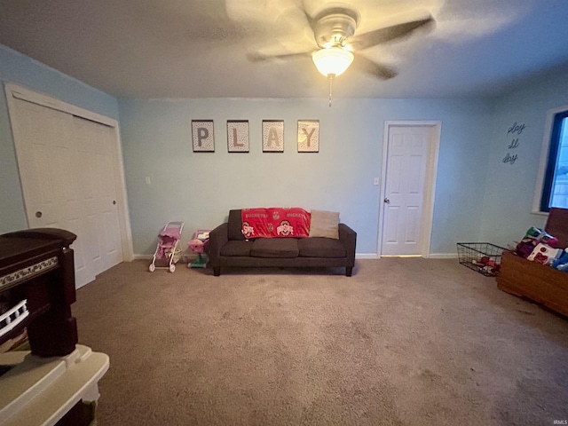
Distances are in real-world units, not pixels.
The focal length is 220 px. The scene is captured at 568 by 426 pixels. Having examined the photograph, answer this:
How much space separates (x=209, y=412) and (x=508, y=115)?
472 cm

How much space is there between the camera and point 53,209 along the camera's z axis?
2449 millimetres

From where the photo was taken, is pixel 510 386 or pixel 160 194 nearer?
pixel 510 386

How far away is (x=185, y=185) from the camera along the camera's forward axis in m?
3.53

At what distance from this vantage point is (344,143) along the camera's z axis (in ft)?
11.3

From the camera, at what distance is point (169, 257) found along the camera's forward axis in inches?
129

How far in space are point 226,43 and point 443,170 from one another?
3428 millimetres

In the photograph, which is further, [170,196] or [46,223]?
[170,196]

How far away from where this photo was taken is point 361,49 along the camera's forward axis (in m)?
1.99

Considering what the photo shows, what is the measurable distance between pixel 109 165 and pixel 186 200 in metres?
1.15

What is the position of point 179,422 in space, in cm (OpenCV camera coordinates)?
(-58, 115, 123)

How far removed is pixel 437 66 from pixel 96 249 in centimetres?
468

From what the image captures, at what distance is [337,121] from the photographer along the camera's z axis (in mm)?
3400

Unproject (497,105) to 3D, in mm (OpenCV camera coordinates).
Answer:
(3134, -1583, 3273)

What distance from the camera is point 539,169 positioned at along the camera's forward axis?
8.98 feet

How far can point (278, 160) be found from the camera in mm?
3486

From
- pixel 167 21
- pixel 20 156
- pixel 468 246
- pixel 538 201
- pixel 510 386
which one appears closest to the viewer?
pixel 510 386

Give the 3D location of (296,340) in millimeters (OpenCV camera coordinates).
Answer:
(105, 1043, 1825)

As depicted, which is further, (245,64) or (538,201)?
(538,201)

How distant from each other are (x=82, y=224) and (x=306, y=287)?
2.93 meters

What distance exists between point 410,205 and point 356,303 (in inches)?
83.6

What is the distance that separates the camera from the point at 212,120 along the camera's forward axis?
3398mm

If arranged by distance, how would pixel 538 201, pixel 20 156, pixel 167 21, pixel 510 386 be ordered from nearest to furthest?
pixel 510 386, pixel 167 21, pixel 20 156, pixel 538 201
